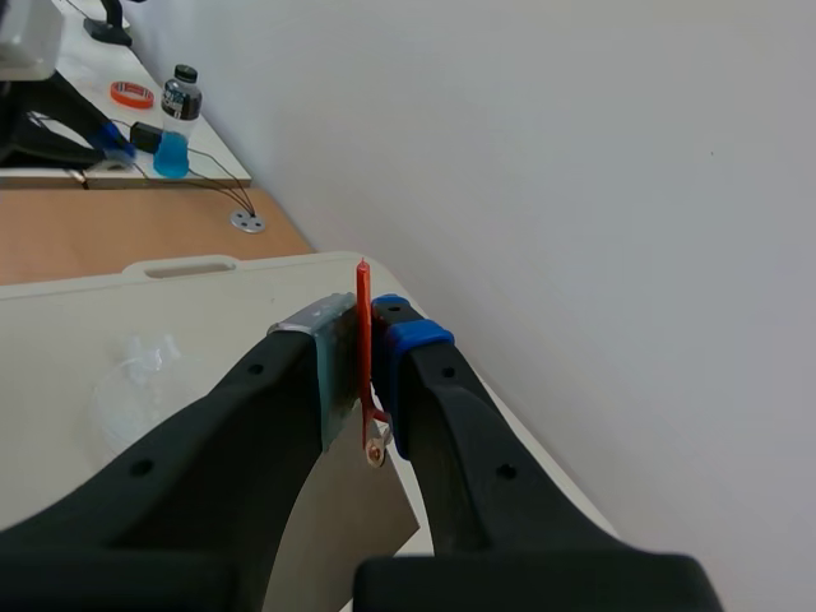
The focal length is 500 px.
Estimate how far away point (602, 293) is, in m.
0.658
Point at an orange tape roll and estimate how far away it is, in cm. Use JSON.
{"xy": [130, 94], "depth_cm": 118.5}
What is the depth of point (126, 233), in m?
0.876
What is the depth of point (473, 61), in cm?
72.4
